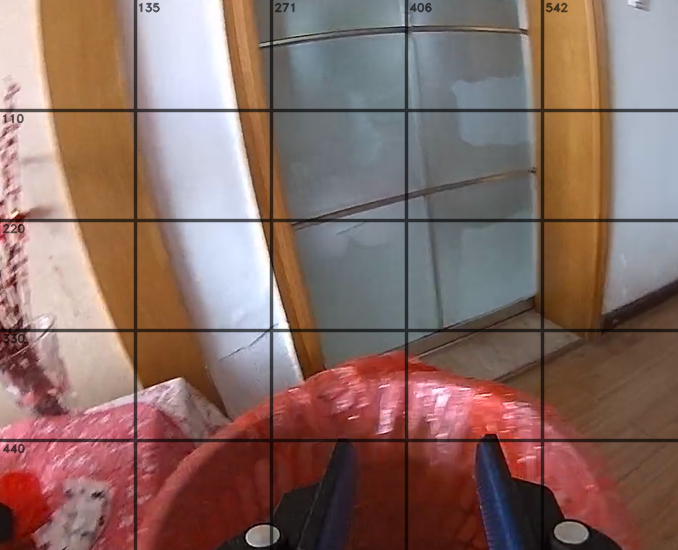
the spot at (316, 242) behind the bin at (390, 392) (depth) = 0.979 m
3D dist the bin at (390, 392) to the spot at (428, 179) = 1.128 m
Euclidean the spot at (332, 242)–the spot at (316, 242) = 0.047 m
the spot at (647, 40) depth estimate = 1.085 m
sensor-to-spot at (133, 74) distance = 0.737 m
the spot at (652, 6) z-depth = 1.043 m
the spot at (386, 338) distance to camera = 1.480 m
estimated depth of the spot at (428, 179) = 1.354 m
